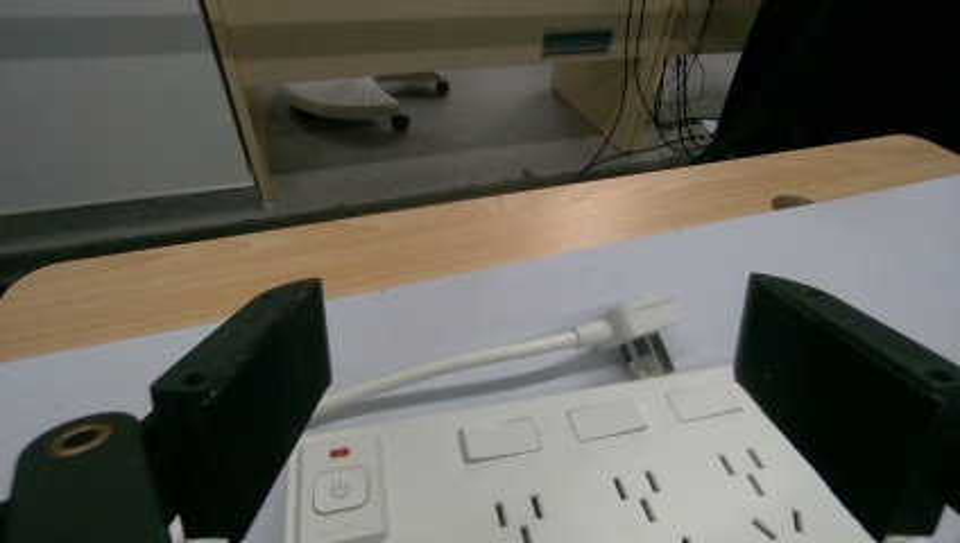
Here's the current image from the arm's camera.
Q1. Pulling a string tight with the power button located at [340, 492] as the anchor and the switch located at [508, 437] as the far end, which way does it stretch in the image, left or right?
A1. Right.

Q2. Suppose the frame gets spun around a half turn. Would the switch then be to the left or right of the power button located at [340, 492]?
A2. Left.

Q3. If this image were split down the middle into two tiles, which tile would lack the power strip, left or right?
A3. Left.

